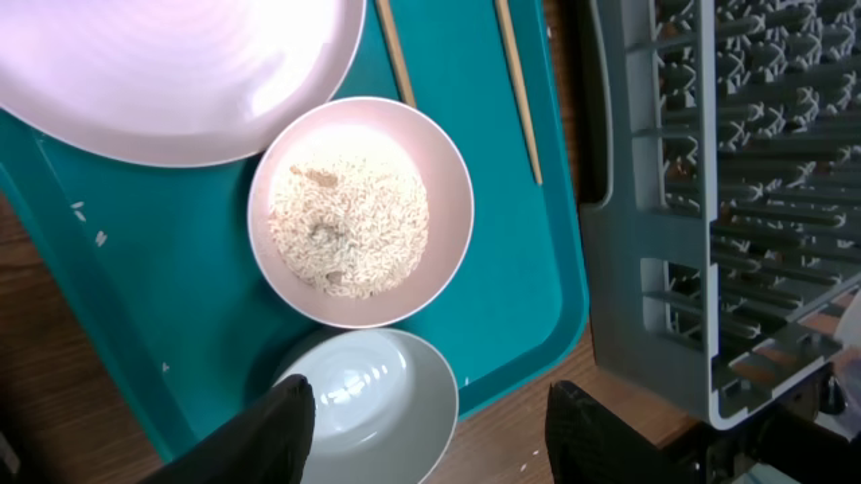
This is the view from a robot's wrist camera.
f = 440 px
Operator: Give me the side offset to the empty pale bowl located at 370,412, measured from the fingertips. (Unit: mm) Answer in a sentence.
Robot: The lateral move that lines the hand up with the empty pale bowl located at 370,412 is 41 millimeters to the left.
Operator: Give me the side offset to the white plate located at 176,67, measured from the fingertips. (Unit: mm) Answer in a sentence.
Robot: The lateral move that lines the hand up with the white plate located at 176,67 is 126 millimeters to the left.
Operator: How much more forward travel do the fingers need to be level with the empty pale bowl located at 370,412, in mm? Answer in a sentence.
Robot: Only counting the approach direction, the empty pale bowl located at 370,412 is forward of the fingertip plane by 146 millimeters.
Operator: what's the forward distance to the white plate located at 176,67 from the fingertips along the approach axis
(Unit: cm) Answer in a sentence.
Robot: The remaining forward travel before the fingers are even with the white plate located at 176,67 is 16.1 centimeters.
